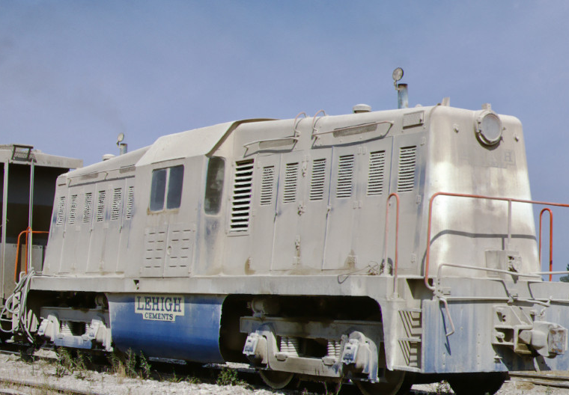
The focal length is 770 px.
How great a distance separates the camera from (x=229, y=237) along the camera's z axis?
35.1 ft

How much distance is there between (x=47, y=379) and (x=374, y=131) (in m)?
6.41

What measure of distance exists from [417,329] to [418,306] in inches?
11.8

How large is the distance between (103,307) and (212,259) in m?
3.06

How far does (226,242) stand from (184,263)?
656 mm

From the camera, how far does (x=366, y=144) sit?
9.36m

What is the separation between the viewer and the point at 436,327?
7.90 m

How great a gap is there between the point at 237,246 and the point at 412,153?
9.77 feet

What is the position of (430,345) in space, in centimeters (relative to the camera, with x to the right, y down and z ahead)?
(149, 152, 785)

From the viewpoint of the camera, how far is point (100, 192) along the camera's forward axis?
13.5 metres

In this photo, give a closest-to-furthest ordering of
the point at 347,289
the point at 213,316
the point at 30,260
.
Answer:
the point at 347,289
the point at 213,316
the point at 30,260

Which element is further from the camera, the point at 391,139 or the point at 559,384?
the point at 559,384

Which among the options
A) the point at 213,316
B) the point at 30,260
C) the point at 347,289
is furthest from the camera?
the point at 30,260

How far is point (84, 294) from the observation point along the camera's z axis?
13.8 m

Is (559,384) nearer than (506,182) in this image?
No

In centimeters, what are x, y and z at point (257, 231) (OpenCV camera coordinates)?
(-36, 45, 1031)

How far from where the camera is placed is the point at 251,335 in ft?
32.8

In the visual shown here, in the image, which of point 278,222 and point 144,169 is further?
point 144,169

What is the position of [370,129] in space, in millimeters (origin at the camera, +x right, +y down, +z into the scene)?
(1042, -824, 9379)

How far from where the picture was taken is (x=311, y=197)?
9.79 m

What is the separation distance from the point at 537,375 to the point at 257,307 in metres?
6.41

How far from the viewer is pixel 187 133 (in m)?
11.5

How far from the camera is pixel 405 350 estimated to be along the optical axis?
8003 millimetres
